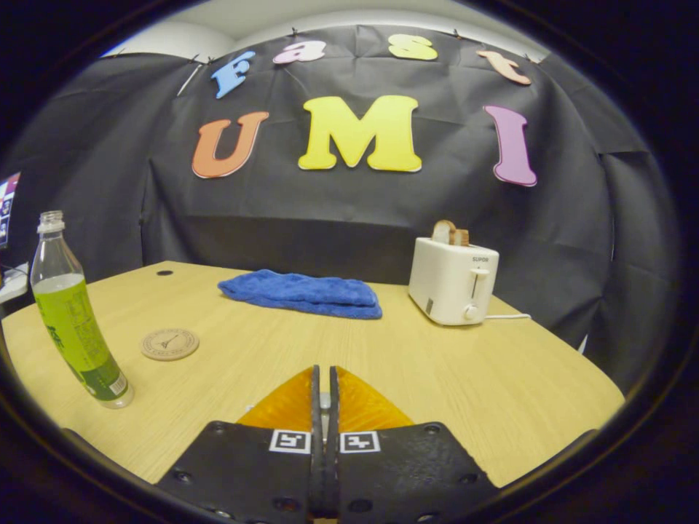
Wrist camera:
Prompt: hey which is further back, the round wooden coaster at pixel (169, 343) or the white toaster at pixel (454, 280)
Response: the white toaster

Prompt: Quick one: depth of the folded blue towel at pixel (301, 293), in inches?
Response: 18.8 in

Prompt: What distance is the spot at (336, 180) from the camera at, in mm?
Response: 616 mm

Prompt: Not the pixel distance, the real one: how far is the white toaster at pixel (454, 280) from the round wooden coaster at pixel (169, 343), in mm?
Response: 485 mm

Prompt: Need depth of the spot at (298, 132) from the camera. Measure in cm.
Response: 60.6 cm

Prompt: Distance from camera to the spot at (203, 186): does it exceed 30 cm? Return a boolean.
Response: true

